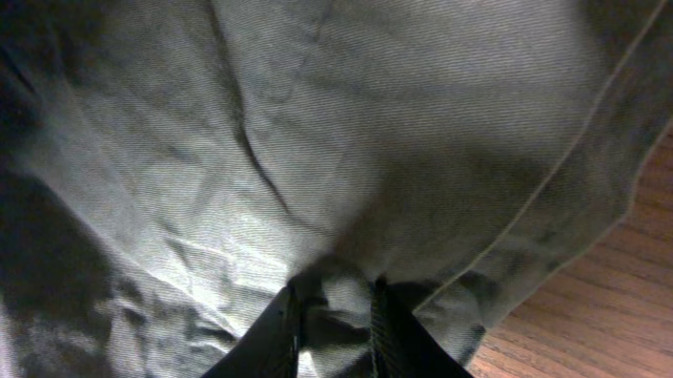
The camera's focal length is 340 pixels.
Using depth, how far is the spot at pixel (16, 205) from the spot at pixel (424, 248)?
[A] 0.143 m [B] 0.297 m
A
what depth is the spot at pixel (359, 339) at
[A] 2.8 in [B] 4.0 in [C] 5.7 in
B
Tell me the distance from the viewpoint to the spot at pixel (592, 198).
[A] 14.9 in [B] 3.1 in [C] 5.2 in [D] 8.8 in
B
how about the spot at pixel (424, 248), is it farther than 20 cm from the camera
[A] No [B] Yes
A
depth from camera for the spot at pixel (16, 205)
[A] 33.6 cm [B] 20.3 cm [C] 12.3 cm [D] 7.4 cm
C
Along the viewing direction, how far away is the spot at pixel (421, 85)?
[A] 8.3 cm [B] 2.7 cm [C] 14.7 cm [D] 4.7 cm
A
